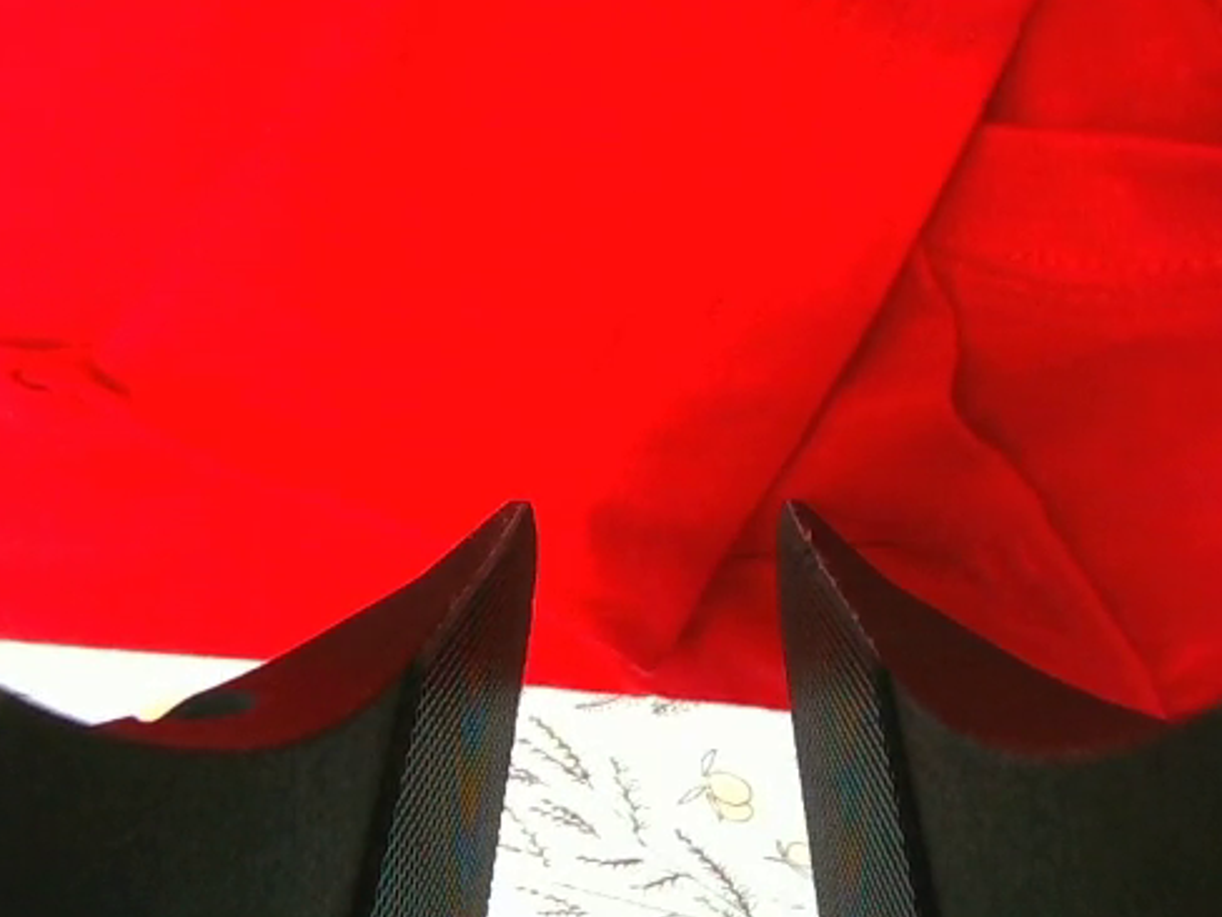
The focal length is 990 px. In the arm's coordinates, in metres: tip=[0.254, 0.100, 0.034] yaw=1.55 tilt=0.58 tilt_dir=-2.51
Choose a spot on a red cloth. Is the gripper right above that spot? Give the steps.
Red cloth: pixel (952, 169)
Where the gripper would land: (676, 495)
Gap right in the picture ≈ 0.036 m
Gap up in the picture ≈ 0.054 m
Picture right, in the arm's axes = (cos(yaw), sin(yaw)) = (cos(1.55), sin(1.55)) = (0.021, 1.000)
Picture up, in the arm's axes = (-sin(yaw), cos(yaw)) = (-1.000, 0.021)
Move = gap right * picture right + gap up * picture up = 0.036 * (0.021, 1.000) + 0.054 * (-1.000, 0.021) = (-0.053, 0.037) m
Target = tip + move = (0.254, 0.100) + (-0.053, 0.037) = (0.201, 0.137) m
Length of the move = sqrt((-0.053)^2 + 0.037^2) = 0.065 m
Lined up (within 0.02 m)? 0.065 >= 0.02, so no
